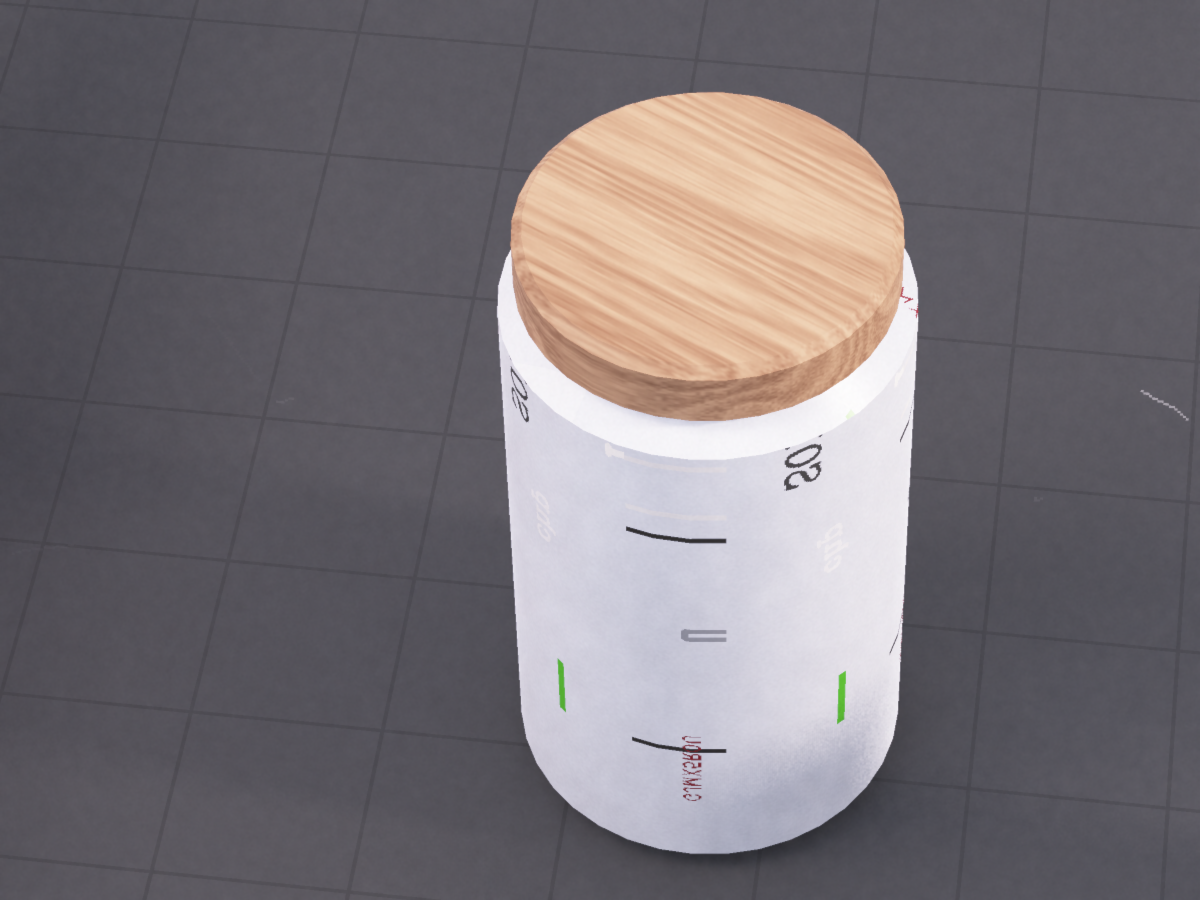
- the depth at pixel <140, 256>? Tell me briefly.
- Pixel <140, 256> sits 98.6 cm from the camera.
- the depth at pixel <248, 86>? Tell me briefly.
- Pixel <248, 86> sits 102.1 cm from the camera.
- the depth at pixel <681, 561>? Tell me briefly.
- Pixel <681, 561> sits 79.6 cm from the camera.
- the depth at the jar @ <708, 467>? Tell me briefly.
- The jar @ <708, 467> sits 77.5 cm from the camera.
